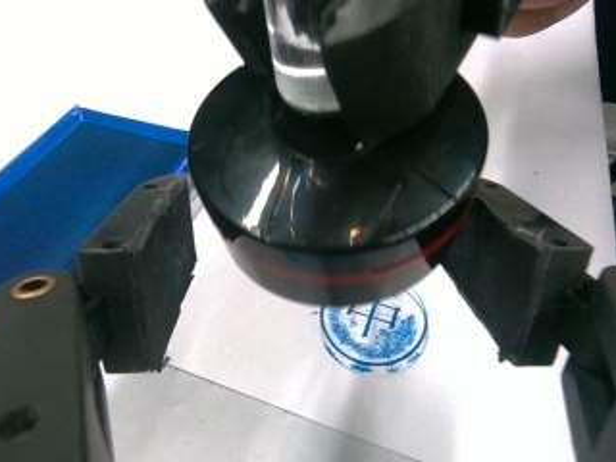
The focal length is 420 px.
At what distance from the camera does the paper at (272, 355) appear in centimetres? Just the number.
14.9

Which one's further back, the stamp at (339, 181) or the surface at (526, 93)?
surface at (526, 93)

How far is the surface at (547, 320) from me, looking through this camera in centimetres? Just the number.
7.4

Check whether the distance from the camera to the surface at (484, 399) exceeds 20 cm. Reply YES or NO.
NO.

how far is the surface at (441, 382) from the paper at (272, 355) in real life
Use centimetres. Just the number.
5.9

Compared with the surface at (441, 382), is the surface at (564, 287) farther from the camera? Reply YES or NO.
NO.

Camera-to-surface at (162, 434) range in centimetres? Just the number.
13.3

